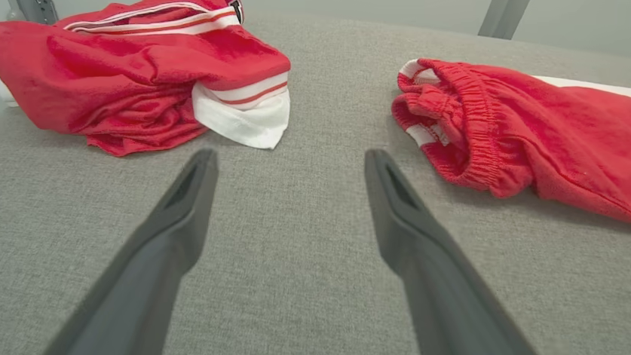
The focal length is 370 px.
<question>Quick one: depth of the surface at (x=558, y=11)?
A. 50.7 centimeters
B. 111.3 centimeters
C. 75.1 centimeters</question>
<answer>C</answer>
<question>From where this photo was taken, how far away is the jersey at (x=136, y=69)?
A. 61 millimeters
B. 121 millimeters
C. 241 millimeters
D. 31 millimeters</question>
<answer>C</answer>
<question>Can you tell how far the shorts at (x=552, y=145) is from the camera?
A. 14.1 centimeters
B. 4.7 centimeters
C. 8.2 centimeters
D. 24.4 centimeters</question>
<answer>D</answer>
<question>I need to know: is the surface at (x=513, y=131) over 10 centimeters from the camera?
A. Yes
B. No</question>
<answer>A</answer>
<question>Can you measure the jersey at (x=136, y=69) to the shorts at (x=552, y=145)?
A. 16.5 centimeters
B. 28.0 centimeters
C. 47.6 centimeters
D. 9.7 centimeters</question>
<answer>B</answer>
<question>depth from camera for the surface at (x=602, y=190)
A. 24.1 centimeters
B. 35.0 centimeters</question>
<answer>A</answer>
